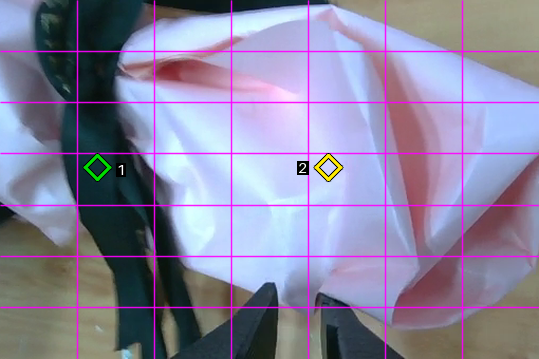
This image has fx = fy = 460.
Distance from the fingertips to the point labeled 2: 43 millimeters.
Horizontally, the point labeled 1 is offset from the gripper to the left.
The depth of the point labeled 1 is 182 millimeters.
